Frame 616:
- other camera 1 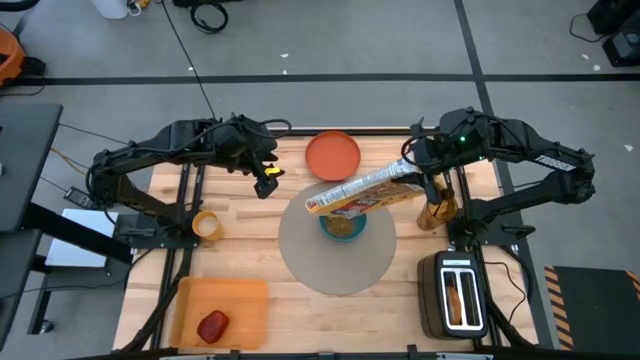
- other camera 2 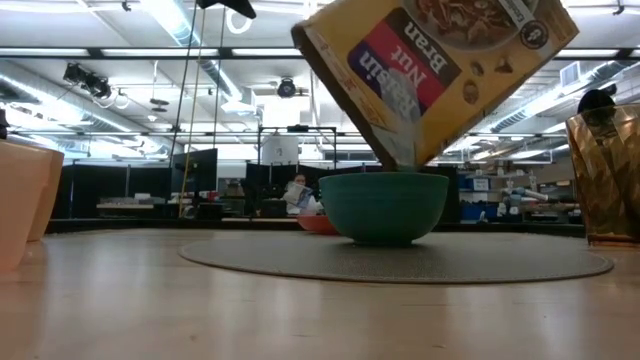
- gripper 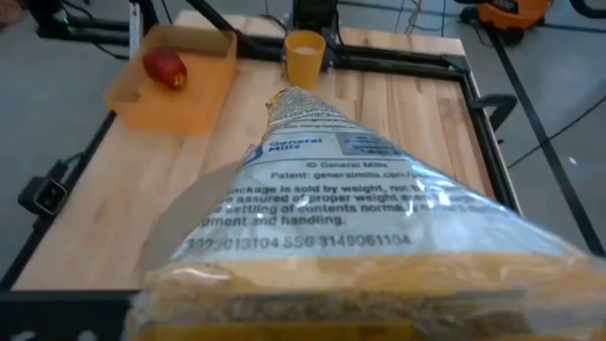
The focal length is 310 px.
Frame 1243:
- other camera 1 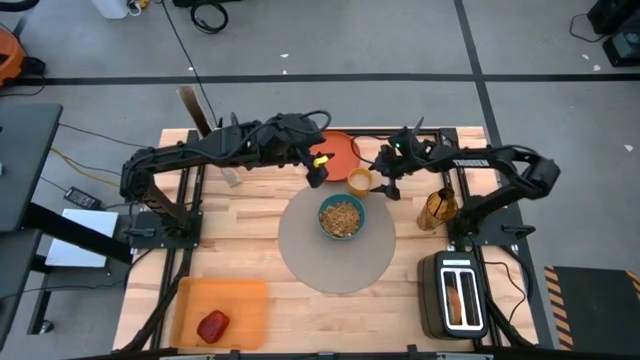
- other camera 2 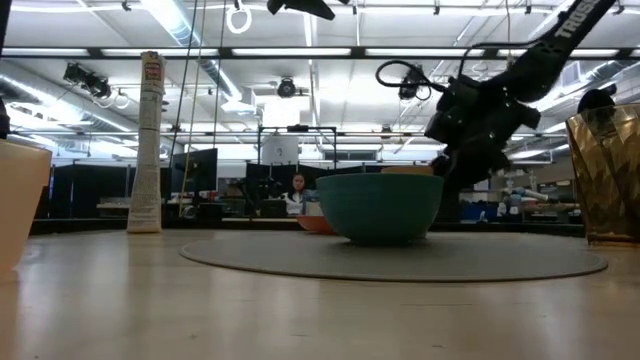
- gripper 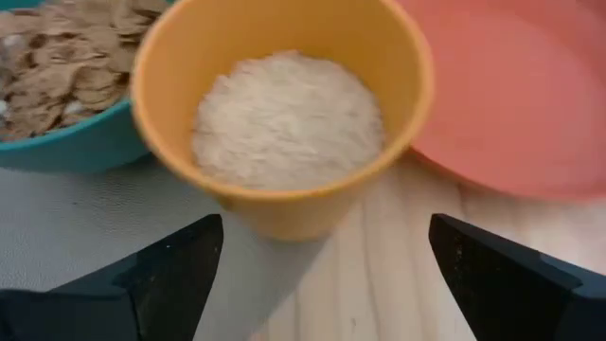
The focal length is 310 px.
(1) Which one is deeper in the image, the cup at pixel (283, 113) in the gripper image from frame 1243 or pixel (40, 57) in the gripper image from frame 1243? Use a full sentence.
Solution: Of pixel (40, 57) in the gripper image from frame 1243 and the cup at pixel (283, 113) in the gripper image from frame 1243, the more distant from the viewpoint is pixel (40, 57) in the gripper image from frame 1243.
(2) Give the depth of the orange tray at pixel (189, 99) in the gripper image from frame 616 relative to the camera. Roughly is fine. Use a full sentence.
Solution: Seen from the camera, the orange tray at pixel (189, 99) in the gripper image from frame 616 lies at a depth of 636 millimetres.
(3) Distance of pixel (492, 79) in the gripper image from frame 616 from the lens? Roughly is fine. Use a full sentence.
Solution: Pixel (492, 79) in the gripper image from frame 616 appears at a camera distance of 2120 millimetres.
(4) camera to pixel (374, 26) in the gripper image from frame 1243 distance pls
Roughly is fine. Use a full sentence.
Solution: The distance between the lens and pixel (374, 26) in the gripper image from frame 1243 is 96 millimetres.
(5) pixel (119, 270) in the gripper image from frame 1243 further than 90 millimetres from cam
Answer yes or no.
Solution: no
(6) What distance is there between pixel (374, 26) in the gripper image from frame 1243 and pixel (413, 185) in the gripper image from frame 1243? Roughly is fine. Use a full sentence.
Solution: Between pixel (374, 26) in the gripper image from frame 1243 and pixel (413, 185) in the gripper image from frame 1243, the distance is 113 millimetres.
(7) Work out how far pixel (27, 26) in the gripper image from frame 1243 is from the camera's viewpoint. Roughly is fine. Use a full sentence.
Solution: The range from the camera to pixel (27, 26) in the gripper image from frame 1243 is 168 millimetres.
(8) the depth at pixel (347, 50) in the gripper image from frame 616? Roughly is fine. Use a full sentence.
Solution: The range from the camera to pixel (347, 50) in the gripper image from frame 616 is 747 millimetres.
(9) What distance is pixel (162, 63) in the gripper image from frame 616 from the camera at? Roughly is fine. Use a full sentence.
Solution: From the look of it, pixel (162, 63) in the gripper image from frame 616 is 606 millimetres from the camera.
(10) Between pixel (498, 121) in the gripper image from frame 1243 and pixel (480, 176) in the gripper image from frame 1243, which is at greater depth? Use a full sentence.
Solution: When pixel (498, 121) in the gripper image from frame 1243 and pixel (480, 176) in the gripper image from frame 1243 are compared by camera distance, the farther is pixel (498, 121) in the gripper image from frame 1243.
